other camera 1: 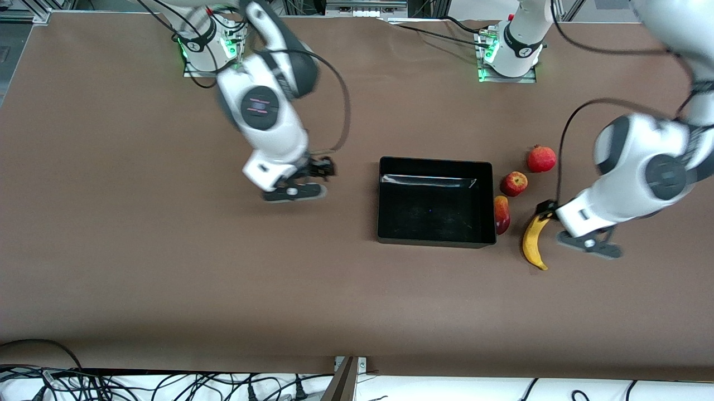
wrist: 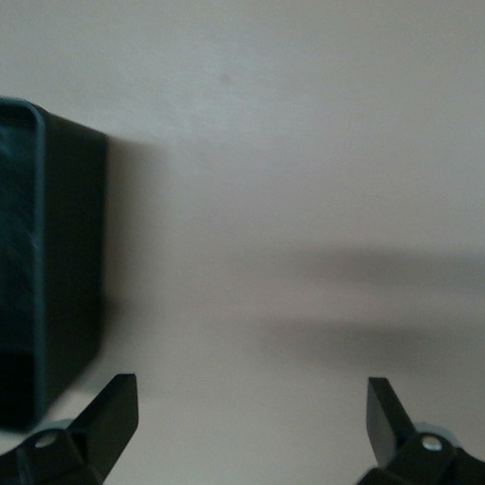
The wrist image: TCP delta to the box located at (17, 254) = left by 9in, up by 1in, forward by 8in
